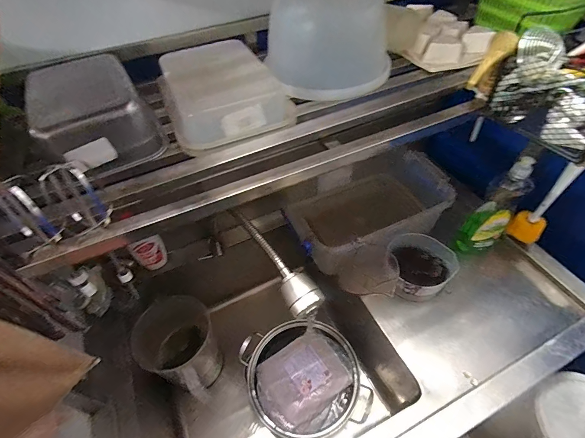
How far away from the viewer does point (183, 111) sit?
0.397 metres

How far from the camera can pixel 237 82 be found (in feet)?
1.455

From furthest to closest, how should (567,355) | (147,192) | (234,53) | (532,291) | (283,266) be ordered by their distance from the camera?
1. (532,291)
2. (567,355)
3. (234,53)
4. (283,266)
5. (147,192)

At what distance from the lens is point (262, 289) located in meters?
1.034

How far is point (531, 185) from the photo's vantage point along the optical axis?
0.639 meters

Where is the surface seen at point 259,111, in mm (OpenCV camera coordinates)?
(-42, -138, 412)

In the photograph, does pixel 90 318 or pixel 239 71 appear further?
pixel 90 318

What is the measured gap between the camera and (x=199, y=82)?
1.465 ft

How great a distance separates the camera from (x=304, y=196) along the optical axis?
0.891 meters

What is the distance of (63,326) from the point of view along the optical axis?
15.09 inches

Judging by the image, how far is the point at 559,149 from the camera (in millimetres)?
399

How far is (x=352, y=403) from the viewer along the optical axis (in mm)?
761

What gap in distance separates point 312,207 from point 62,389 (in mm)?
674

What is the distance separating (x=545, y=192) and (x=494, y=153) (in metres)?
0.154

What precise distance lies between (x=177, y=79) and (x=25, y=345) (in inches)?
14.43

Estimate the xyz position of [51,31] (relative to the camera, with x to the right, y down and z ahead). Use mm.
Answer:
(-347, -270, 463)

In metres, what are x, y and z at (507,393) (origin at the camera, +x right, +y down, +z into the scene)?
(0.391, 0.317, 0.583)

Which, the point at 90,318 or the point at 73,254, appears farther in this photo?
the point at 90,318

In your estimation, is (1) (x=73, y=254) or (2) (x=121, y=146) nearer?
(1) (x=73, y=254)

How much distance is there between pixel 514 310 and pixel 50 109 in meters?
0.891

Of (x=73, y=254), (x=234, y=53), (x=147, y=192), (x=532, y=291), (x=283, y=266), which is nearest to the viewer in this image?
(x=73, y=254)

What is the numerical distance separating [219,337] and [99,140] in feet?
2.587

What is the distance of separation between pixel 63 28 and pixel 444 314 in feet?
2.860
